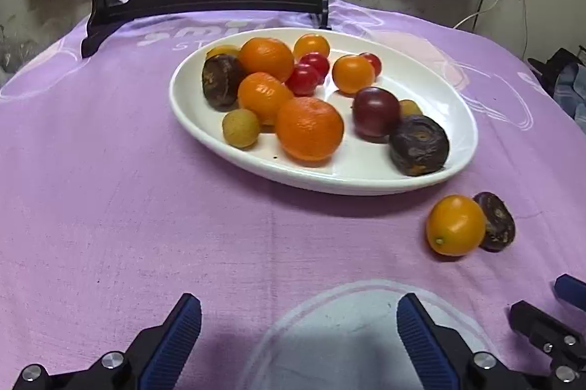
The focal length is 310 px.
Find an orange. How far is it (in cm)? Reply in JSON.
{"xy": [309, 128], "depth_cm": 18.0}
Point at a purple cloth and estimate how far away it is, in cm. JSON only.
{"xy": [72, 212], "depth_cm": 16.7}
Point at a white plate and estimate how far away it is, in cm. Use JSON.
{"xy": [359, 168], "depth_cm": 20.5}
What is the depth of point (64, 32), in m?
0.765
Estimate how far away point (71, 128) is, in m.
0.214
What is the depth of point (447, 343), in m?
0.082
